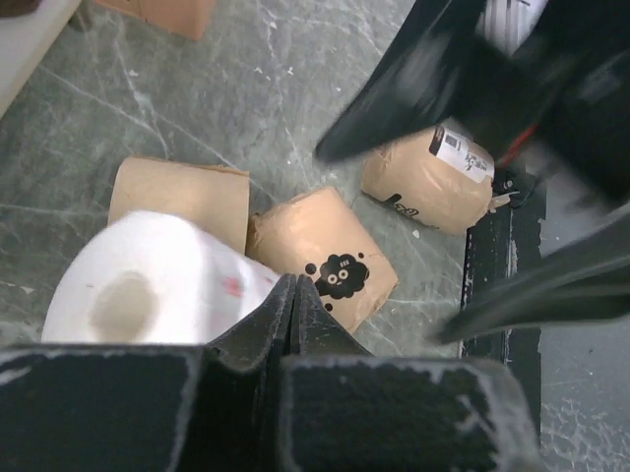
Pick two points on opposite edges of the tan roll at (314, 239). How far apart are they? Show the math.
Physical size ≈ 12.8 cm
Edge pixels: (273, 209), (388, 295)
Apparent size = √((388 - 273)² + (295 - 209)²) = 144 px
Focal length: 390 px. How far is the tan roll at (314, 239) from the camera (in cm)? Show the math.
Depth = focal length · physical size / apparent size = 390 · 12.8 / 144 = 34.7 cm
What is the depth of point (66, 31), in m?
0.43
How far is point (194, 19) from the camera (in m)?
0.44
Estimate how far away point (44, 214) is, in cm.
37.5
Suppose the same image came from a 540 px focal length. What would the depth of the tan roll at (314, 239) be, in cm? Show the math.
Depth = focal length · physical size / apparent size = 540 · 12.8 / 144 = 48.0 cm
